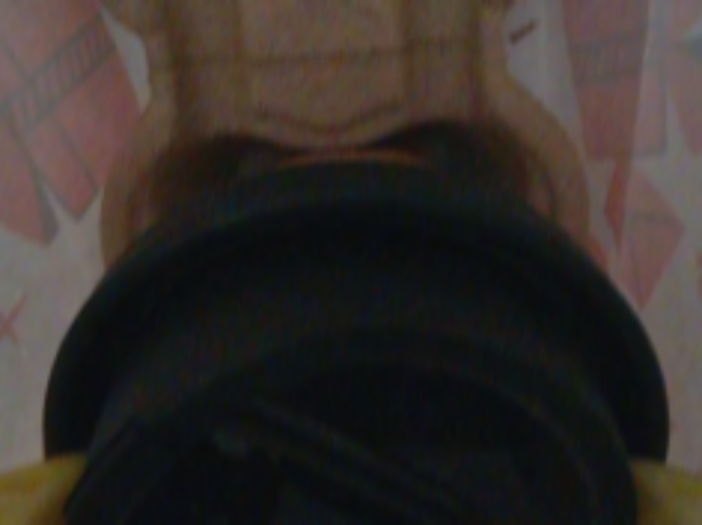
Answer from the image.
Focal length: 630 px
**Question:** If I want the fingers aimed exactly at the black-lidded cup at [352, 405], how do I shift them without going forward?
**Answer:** left: 0.001 meters; up: 0.028 meters

